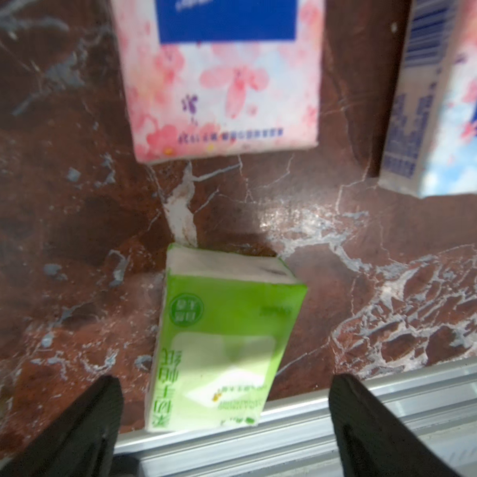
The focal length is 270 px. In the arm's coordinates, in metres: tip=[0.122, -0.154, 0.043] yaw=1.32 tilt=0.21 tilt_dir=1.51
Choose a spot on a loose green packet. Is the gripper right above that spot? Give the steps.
Loose green packet: at (215, 330)
Going straight down, the gripper lands at: (220, 368)
Offset right in the picture ~ -0.001 m
Offset up in the picture ~ 0.017 m
Picture right, in the arm's axes = (cos(yaw), sin(yaw)) = (cos(1.32), sin(1.32)) = (0.248, 0.969)
Picture up, in the arm's axes = (-sin(yaw), cos(yaw)) = (-0.969, 0.248)
Move = offset right * picture right + offset up * picture up = -0.001 * (0.248, 0.969) + 0.017 * (-0.969, 0.248) = (-0.017, 0.003) m
Target = tip + move = (0.122, -0.154) + (-0.017, 0.003) = (0.105, -0.151) m
Length of the move = sqrt((-0.017)**2 + 0.003**2) = 0.017 m
Lined up (within 0.02 m)? 0.017 < 0.02, so yes
